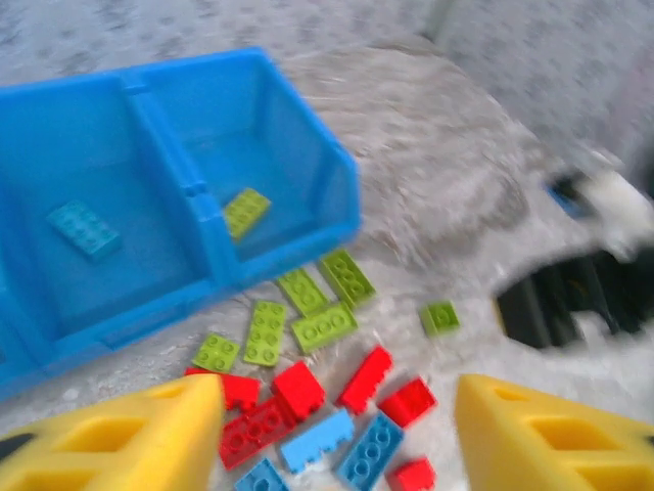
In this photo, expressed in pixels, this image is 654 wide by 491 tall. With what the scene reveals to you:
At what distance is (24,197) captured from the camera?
1.359 ft

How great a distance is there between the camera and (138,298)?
0.388m

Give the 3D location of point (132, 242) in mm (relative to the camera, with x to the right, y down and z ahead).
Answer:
(-209, -3, 417)

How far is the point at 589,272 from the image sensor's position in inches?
9.99

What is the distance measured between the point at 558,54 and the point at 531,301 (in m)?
0.578

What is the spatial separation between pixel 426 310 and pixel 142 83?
1.218ft

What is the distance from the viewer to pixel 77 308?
1.213 ft

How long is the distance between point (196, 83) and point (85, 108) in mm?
116

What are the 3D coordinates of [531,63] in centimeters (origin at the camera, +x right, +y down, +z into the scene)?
(35.4, -32.2, 70.3)

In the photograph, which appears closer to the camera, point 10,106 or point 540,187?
point 10,106

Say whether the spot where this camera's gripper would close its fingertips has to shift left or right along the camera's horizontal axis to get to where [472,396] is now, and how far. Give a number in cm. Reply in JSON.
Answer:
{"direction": "right", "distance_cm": 2.7}

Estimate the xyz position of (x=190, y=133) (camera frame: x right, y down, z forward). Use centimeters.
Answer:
(-17.4, -13.8, 49.1)

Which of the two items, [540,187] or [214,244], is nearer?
[214,244]

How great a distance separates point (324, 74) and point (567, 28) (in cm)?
39.8

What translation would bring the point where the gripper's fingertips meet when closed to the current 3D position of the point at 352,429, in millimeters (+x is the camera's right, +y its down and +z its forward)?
(16, 120, 247)

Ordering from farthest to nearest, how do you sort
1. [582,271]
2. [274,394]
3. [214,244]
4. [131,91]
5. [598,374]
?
[598,374], [131,91], [274,394], [214,244], [582,271]

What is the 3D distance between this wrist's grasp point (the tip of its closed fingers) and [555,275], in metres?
0.230

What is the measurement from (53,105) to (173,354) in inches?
10.26

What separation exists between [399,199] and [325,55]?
31.9 cm

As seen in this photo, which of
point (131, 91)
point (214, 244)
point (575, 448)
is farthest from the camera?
point (131, 91)

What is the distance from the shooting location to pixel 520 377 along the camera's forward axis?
17.10 inches

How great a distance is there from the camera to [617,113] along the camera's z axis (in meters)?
0.621

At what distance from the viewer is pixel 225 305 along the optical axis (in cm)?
40.6

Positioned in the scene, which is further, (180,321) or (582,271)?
(180,321)

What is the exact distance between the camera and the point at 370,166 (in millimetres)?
562

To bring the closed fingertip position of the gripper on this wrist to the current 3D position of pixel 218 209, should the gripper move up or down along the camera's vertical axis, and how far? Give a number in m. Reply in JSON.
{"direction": "up", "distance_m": 0.066}

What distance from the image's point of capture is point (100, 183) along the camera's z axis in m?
0.446
